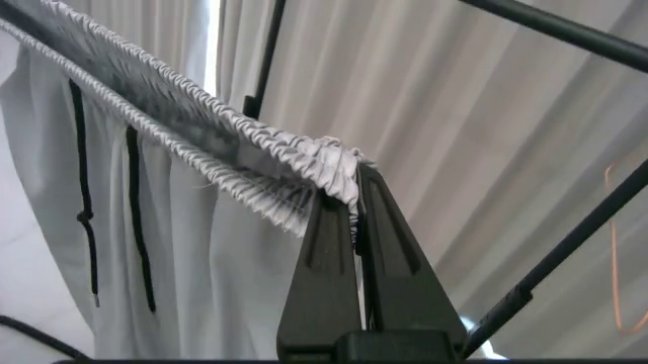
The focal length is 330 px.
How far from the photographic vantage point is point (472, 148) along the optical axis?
1208 mm

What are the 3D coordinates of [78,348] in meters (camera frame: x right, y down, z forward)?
(-0.697, 0.480, 0.938)

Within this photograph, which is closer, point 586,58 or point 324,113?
point 586,58

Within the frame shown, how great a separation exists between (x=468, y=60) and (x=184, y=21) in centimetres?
153.8

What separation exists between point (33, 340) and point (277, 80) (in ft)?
4.534

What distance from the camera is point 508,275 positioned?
4.074ft

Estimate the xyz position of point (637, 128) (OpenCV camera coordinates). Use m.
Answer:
(0.891, -0.150, 0.906)

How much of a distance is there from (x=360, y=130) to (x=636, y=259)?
105.0cm

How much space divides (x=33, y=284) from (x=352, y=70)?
4.588ft

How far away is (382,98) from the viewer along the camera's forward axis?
1.387 m

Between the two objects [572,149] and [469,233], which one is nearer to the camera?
[572,149]

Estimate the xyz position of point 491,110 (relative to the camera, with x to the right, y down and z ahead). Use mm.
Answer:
(594, -249, 1128)

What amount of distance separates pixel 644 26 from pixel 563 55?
173 millimetres

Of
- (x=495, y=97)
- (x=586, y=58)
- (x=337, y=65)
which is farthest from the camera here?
(x=337, y=65)

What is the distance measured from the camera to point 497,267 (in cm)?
122.6

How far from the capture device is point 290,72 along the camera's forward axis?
5.405 ft

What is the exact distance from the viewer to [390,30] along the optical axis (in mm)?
1281

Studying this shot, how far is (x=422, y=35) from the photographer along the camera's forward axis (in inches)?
47.58

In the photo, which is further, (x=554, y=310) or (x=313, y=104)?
(x=313, y=104)

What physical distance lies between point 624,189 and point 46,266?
5.010 feet

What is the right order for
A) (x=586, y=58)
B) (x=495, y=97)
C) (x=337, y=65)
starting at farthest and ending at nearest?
1. (x=337, y=65)
2. (x=495, y=97)
3. (x=586, y=58)

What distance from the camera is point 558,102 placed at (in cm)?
99.3

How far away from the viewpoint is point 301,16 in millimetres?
1510
